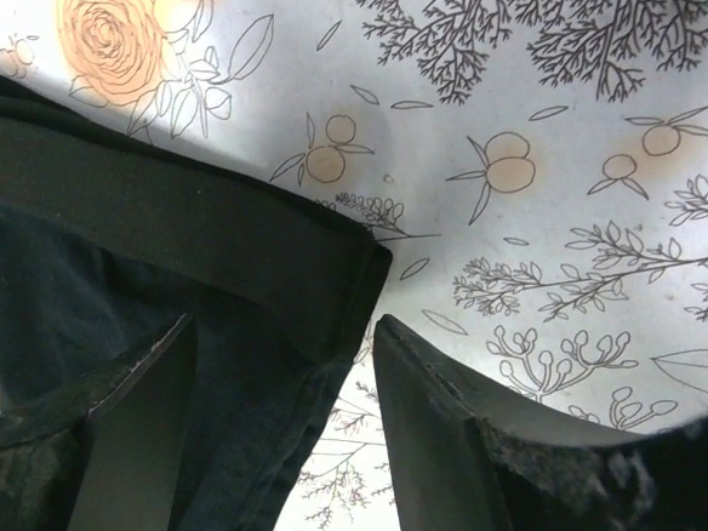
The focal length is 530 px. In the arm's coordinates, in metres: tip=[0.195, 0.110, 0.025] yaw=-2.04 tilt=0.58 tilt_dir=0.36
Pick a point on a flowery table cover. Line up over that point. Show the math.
Flowery table cover: pixel (557, 146)
Going straight down, the gripper lands at: (302, 302)
Error right in the picture ~ 0.059 m
Error up in the picture ~ 0.054 m
Picture right, in the arm's axes = (cos(yaw), sin(yaw)) = (cos(-2.04), sin(-2.04)) = (-0.452, -0.892)
Picture up, in the arm's axes = (-sin(yaw), cos(yaw)) = (0.892, -0.452)
Move = error right * picture right + error up * picture up = 0.059 * (-0.452, -0.892) + 0.054 * (0.892, -0.452) = (0.022, -0.077) m
Goal = tip + move = (0.195, 0.110) + (0.022, -0.077) = (0.217, 0.033) m
Length of the move = sqrt(0.022**2 + (-0.077)**2) = 0.080 m
Lined up before moving (within 0.02 m)? 0.080 >= 0.02, so no
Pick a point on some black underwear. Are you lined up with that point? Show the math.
Black underwear: pixel (156, 218)
Going straight down, the gripper lands at: (302, 302)
Error right in the picture ~ -0.053 m
Error up in the picture ~ 0.018 m
Picture right, in the arm's axes = (cos(yaw), sin(yaw)) = (cos(-2.04), sin(-2.04)) = (-0.452, -0.892)
Picture up, in the arm's axes = (-sin(yaw), cos(yaw)) = (0.892, -0.452)
Move = error right * picture right + error up * picture up = -0.053 * (-0.452, -0.892) + 0.018 * (0.892, -0.452) = (0.040, 0.039) m
Goal = tip + move = (0.195, 0.110) + (0.040, 0.039) = (0.235, 0.149) m
Length of the move = sqrt(0.040**2 + 0.039**2) = 0.056 m
Lined up (within 0.02 m)? 0.056 >= 0.02, so no
